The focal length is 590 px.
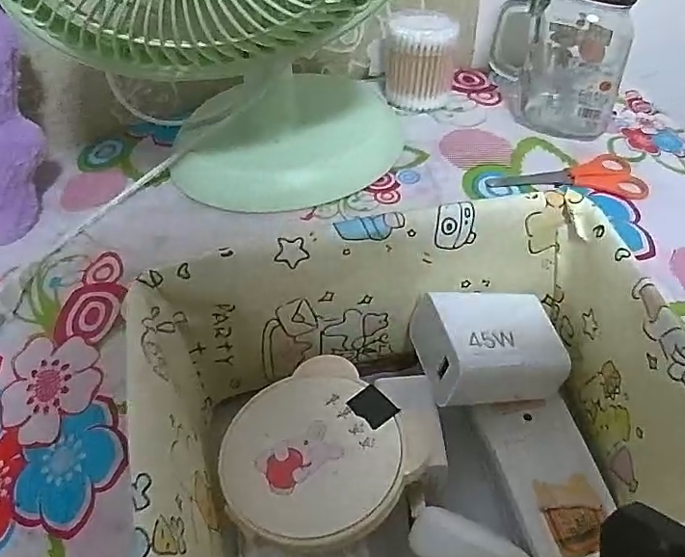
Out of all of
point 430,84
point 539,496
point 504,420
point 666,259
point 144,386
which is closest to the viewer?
point 144,386

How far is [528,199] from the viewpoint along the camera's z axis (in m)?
0.24

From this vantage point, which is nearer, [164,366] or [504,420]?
[164,366]

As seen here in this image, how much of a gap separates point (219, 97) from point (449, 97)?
0.19 metres

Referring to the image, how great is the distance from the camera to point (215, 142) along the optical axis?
1.389 feet

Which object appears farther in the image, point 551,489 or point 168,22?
point 168,22

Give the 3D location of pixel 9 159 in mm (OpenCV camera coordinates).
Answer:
(-237, -102, 377)

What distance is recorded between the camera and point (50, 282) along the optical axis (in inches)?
14.55

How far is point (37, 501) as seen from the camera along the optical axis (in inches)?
10.23

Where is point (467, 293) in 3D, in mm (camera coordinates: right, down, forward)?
(54, 6, 255)

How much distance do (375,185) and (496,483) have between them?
0.24 metres

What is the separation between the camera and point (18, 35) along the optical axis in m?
0.36

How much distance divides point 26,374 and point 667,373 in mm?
333

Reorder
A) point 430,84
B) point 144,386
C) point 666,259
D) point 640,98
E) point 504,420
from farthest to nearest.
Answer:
point 640,98 → point 430,84 → point 666,259 → point 504,420 → point 144,386

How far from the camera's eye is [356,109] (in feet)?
1.46

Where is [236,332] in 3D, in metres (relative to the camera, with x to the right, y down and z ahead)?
(-0.045, 0.022, 0.248)

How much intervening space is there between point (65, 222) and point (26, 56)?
0.508 ft

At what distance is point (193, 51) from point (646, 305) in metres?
0.24

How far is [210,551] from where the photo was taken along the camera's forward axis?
0.610ft

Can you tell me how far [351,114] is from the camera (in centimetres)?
44.1

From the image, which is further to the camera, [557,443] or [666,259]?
[666,259]

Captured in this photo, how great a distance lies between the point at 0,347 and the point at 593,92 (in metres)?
0.45

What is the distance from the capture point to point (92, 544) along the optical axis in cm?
24.3
